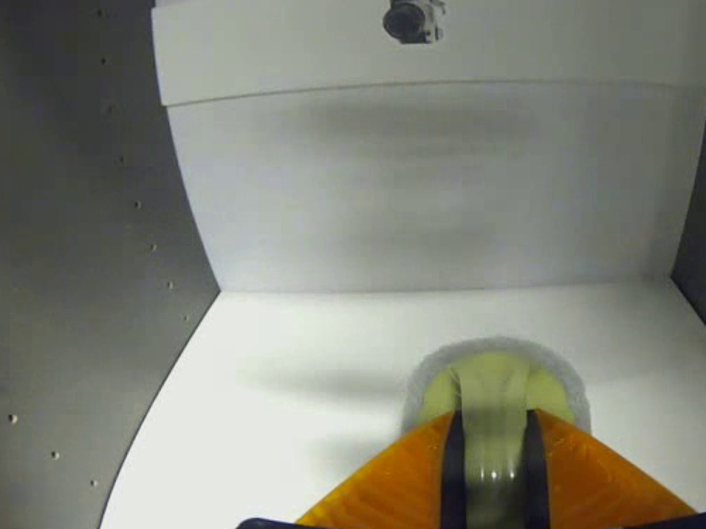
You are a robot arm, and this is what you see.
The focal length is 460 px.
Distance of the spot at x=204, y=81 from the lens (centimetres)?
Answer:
25.9 cm
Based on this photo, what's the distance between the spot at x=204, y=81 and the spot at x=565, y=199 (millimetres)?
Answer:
252 mm
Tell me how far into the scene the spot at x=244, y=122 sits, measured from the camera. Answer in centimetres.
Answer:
27.1 cm
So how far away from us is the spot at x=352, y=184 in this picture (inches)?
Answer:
11.2 in
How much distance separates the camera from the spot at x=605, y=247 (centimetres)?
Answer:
28.3 cm
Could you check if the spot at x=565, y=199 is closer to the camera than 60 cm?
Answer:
yes
